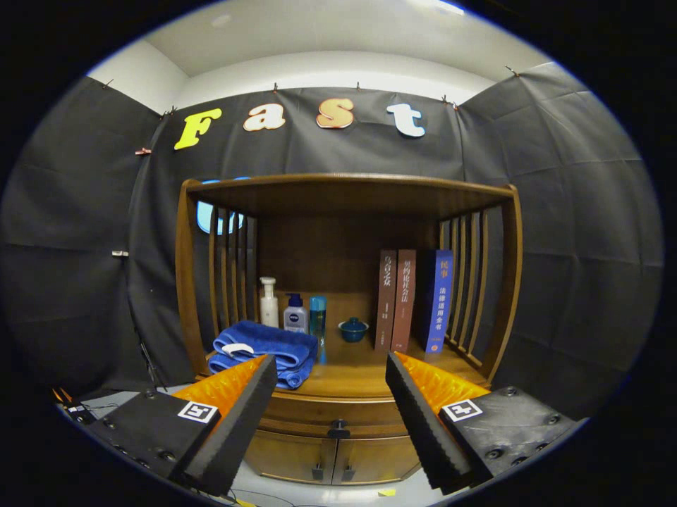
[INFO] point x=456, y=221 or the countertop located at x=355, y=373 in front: the countertop located at x=355, y=373
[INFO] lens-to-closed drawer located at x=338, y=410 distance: 28.4 cm
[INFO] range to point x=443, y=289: 45.4 cm
